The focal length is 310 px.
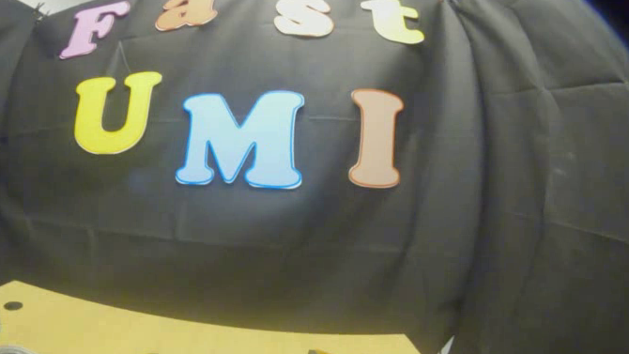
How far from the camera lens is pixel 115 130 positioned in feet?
2.367

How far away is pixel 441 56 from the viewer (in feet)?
2.717

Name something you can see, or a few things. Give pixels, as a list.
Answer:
- black cloth wall [525, 210]

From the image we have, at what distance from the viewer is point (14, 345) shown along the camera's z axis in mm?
237

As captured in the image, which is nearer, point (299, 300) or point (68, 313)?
point (68, 313)

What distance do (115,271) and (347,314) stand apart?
656 mm

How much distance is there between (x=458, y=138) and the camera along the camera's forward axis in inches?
30.61

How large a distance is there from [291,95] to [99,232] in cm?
68.7

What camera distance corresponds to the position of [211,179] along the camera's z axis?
718mm

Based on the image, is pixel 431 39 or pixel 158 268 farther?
pixel 431 39

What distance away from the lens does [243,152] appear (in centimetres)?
73.3

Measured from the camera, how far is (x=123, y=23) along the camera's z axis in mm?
797

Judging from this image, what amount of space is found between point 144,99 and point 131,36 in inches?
12.89

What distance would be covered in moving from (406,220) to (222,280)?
0.501 metres

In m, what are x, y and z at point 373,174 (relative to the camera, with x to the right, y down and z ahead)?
(0.149, -0.011, 0.746)

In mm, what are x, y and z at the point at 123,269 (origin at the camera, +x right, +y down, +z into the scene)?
(-517, 277, 657)

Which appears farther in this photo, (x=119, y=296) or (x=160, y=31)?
(x=160, y=31)

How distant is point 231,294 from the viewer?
67.5cm
